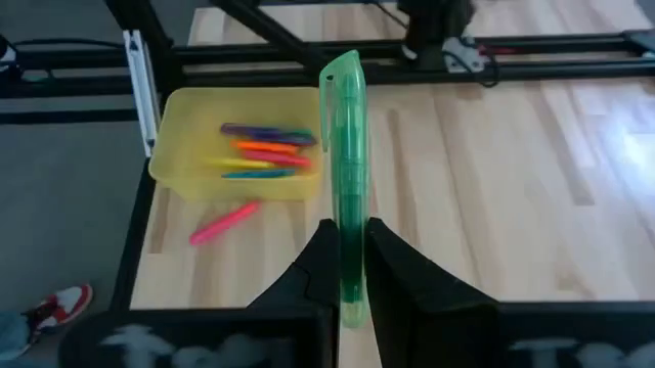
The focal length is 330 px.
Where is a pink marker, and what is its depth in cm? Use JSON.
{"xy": [249, 209], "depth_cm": 39.6}
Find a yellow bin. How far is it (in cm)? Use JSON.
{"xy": [191, 143], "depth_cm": 43.1}
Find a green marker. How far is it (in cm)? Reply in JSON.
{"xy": [344, 128], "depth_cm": 10.2}
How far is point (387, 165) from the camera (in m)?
0.428
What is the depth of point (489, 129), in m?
0.453
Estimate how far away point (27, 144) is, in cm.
145.0
